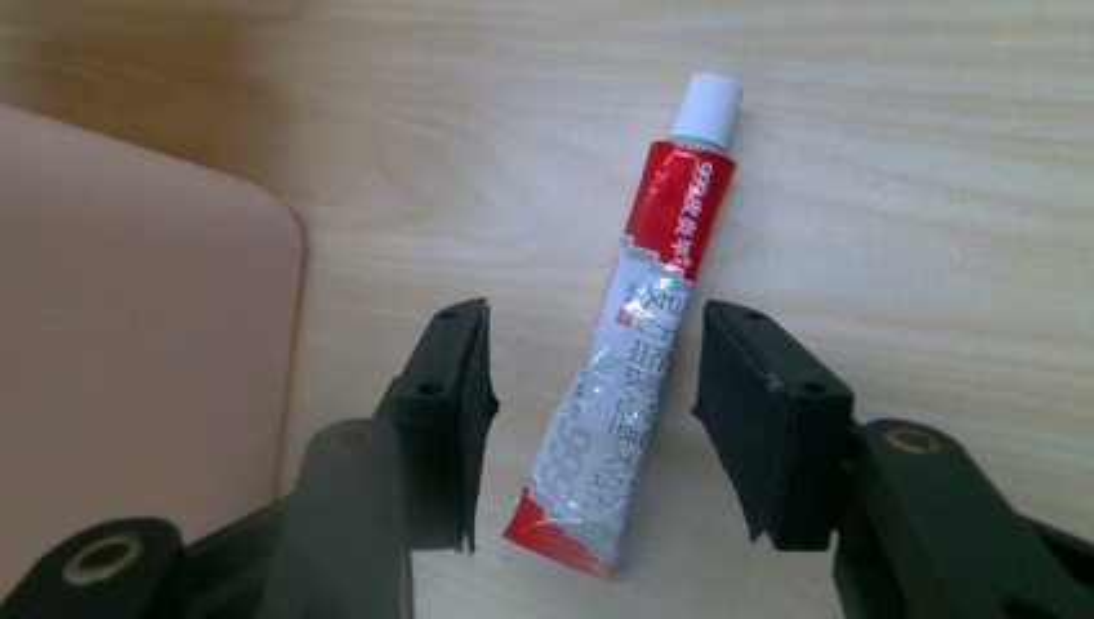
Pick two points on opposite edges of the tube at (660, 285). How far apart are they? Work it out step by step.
Actual span ≈ 12.5 cm
Endpoints: (556, 561), (737, 84)
Span in pixels = √((737 − 556)² + (561 − 84)²) = 510 px
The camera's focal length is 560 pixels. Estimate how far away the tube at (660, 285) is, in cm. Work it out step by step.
Distance = focal length × actual span / span in pixels = 560 × 12.5 / 510 = 13.7 cm
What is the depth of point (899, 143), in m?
0.132
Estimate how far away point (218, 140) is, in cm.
19.2
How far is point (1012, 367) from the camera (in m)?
0.126
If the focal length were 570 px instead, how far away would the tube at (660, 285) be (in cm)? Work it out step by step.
Distance = focal length × actual span / span in pixels = 570 × 12.5 / 510 = 14.0 cm
